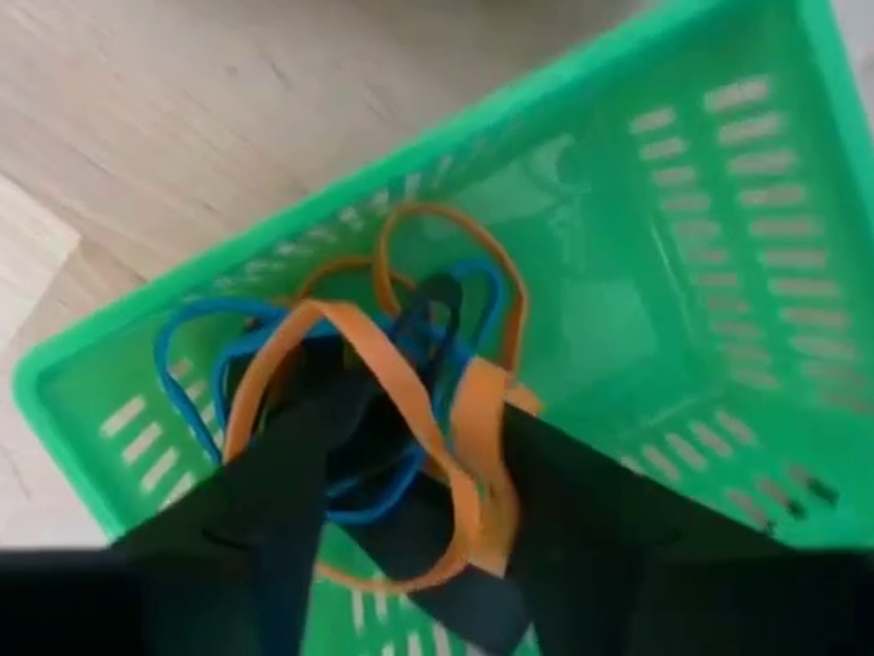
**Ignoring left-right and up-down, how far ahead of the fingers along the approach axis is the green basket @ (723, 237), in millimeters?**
About 38 mm, forward only.

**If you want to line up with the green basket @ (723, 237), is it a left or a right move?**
From what I can see, right.

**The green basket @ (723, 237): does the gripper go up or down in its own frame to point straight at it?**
Go up.

